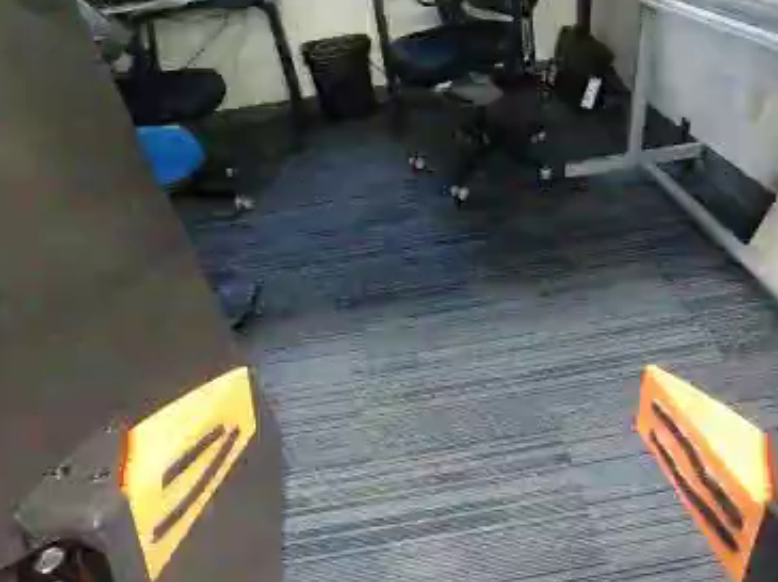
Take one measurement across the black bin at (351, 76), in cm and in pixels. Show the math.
Real size ≈ 31.7 cm
Endpoints: (315, 81), (372, 74)
Apparent size = √((372 - 315)² + (81 - 74)²) = 57 px
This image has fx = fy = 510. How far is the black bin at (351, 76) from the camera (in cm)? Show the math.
Depth = focal length × real size / apparent size = 510 × 31.7 / 57 = 283.6 cm
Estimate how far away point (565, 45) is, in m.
2.819
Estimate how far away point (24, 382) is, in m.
0.427
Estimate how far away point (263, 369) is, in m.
1.400
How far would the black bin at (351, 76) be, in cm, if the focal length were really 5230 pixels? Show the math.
Depth = focal length × real size / apparent size = 5230 × 31.7 / 57 = 2908.6 cm
